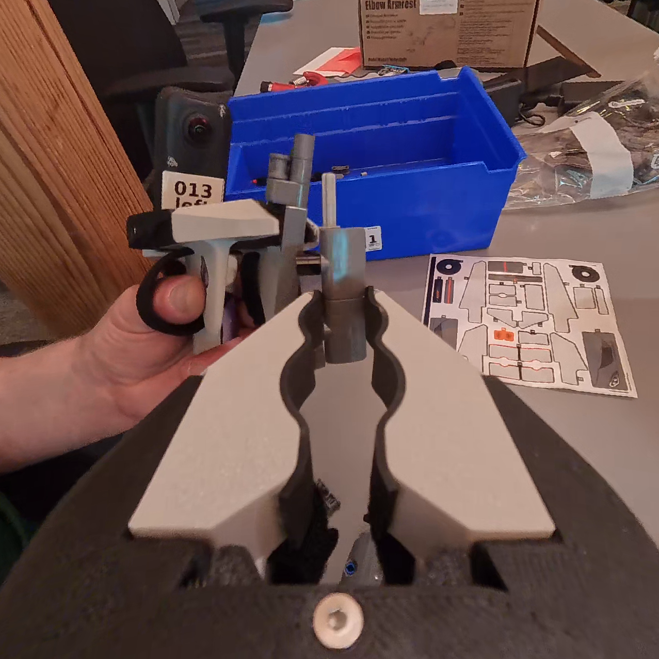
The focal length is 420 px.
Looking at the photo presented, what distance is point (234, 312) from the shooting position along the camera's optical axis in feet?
0.83

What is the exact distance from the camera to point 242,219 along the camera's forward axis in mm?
160

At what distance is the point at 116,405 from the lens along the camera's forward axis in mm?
277

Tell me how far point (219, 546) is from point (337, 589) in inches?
0.79

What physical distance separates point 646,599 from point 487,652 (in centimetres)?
2.6

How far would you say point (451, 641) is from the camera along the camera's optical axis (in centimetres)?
4.7

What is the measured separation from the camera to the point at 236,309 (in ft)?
0.84

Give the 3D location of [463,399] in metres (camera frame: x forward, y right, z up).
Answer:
(0.087, 0.028, -0.015)

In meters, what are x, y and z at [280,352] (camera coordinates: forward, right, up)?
(0.102, -0.012, -0.006)

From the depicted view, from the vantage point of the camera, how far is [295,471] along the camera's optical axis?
0.07m

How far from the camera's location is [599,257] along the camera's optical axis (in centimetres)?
39.1

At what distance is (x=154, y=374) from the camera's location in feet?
0.88

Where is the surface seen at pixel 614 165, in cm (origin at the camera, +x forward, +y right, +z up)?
(41.3, 29.0, 16.6)

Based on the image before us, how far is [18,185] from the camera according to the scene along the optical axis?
48.4 cm
